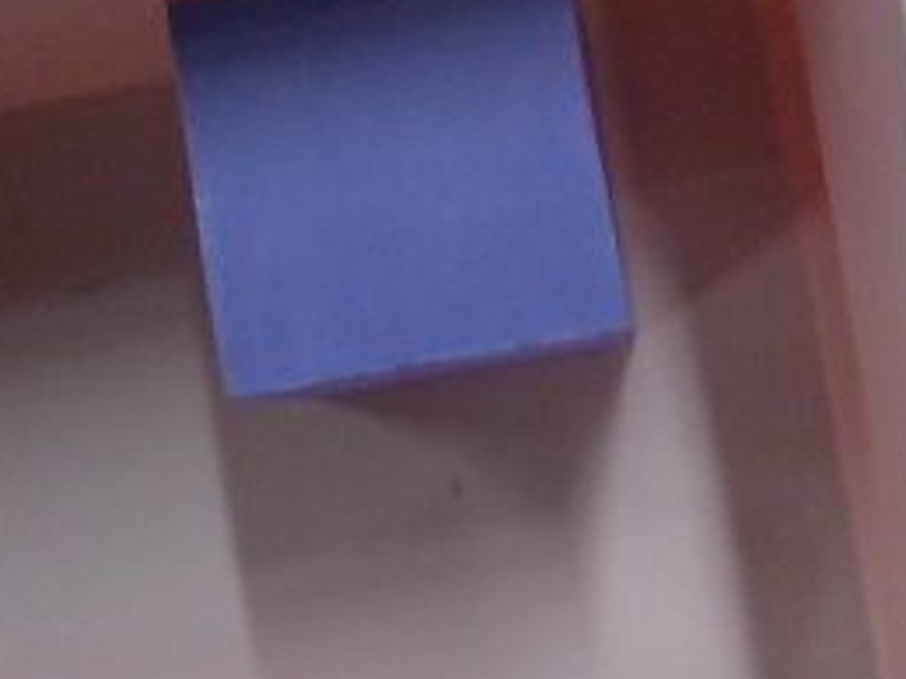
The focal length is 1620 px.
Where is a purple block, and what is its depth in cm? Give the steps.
Location: (390, 134)
Edges: (198, 202), (594, 130)
Apparent span = sqrt((594 - 198)^2 + (202 - 130)^2) = 402 px
Real span: about 6.0 cm
Distance from the camera = focal length * real span / apparent span = 1620 * 6.0 / 402 = 24.2 cm
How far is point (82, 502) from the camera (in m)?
0.305
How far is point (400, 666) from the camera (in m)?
0.300
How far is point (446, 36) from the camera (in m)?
0.238
